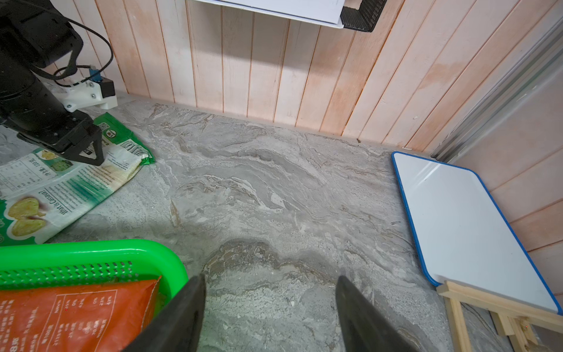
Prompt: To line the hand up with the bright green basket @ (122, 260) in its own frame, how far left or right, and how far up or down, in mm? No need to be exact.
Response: left by 160mm, then down by 85mm

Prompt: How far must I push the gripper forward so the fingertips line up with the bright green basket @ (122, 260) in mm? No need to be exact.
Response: 86mm

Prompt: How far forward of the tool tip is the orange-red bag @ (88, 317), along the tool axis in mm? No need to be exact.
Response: 46mm

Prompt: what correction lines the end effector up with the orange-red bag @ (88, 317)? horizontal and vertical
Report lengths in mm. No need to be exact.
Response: left by 174mm, then down by 111mm

